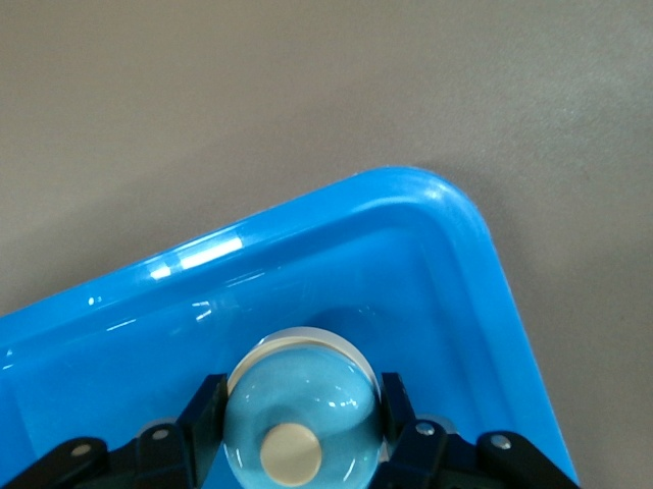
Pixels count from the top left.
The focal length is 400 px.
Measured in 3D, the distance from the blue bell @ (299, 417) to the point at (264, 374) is 2 centimetres.
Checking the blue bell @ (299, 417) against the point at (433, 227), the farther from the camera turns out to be the point at (433, 227).
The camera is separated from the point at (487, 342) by 15 centimetres.
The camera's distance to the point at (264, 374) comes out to 13 centimetres.
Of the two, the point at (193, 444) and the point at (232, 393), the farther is the point at (232, 393).
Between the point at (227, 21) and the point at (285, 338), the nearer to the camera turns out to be the point at (285, 338).
